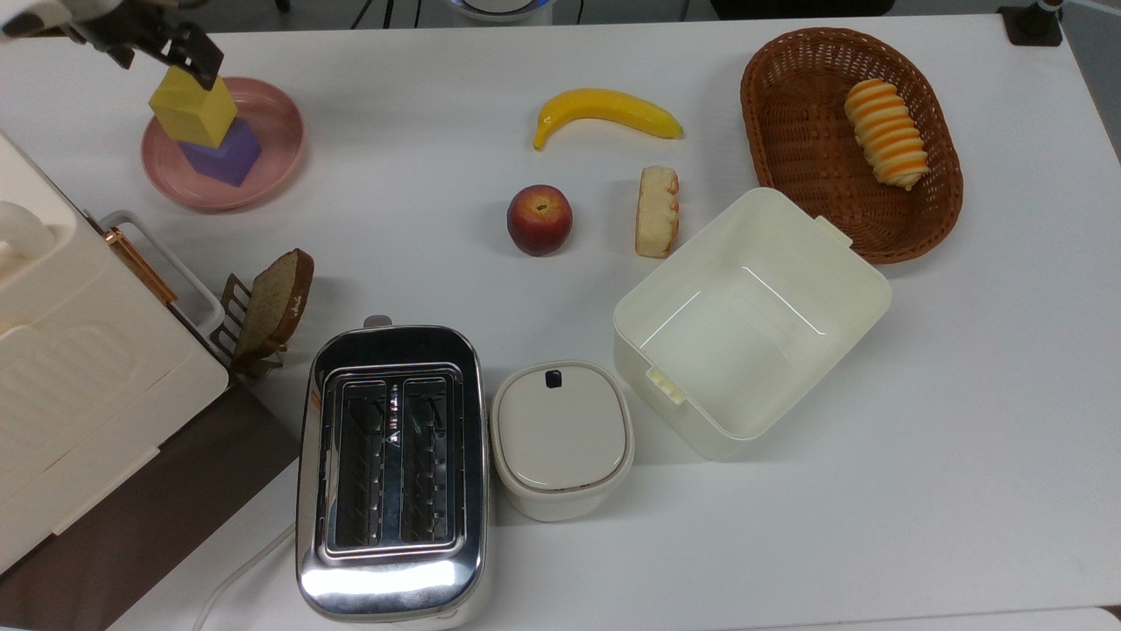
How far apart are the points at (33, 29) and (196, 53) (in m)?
0.135
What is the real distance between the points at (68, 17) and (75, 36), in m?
0.142
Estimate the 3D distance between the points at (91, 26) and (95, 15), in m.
0.026
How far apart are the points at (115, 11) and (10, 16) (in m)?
0.078
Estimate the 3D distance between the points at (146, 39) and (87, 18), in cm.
8.2
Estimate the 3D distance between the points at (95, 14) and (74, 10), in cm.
1.6
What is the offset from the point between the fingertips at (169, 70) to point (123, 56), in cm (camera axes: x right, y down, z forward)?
-4.2, -1.1, -1.2
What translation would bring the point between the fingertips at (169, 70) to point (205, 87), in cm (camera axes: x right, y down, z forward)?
4.3, 2.1, -1.0
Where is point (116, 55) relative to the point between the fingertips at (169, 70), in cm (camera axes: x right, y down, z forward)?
-4.2, -0.8, -2.5
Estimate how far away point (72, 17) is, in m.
0.655
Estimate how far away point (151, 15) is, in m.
0.720
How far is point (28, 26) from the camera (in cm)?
64.5
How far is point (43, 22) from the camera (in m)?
0.647
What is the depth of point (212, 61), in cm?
78.2
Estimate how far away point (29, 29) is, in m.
0.648
